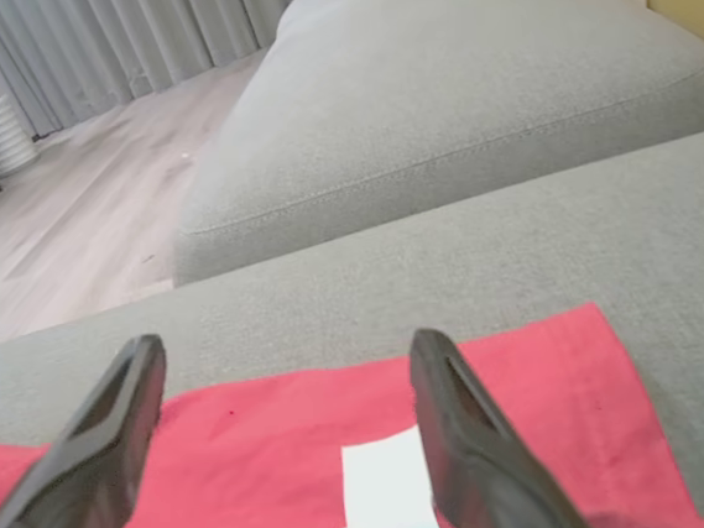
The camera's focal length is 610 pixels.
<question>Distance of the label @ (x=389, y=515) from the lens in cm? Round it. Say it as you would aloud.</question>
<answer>Sixteen centimetres.</answer>
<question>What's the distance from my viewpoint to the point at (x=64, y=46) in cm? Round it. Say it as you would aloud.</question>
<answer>Three hundred sixty-four centimetres.</answer>
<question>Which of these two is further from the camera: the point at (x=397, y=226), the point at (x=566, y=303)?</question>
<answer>The point at (x=397, y=226).</answer>
